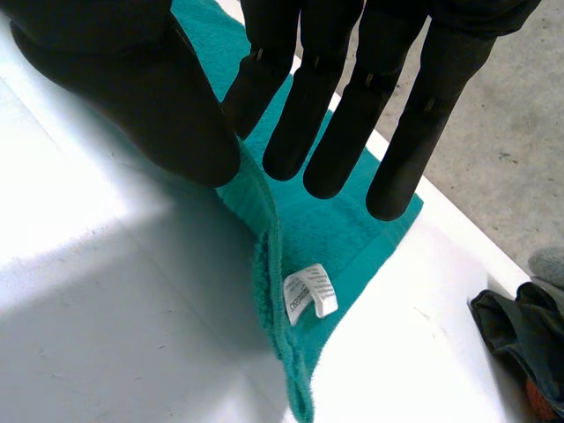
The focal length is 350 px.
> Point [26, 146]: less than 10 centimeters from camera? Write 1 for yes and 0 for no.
0
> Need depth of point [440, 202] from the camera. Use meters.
About 0.542 meters.
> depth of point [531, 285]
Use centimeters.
Roughly 34.8 centimeters.
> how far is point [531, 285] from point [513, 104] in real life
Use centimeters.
Around 30.7 centimeters.
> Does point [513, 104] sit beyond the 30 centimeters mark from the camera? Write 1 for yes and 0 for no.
1
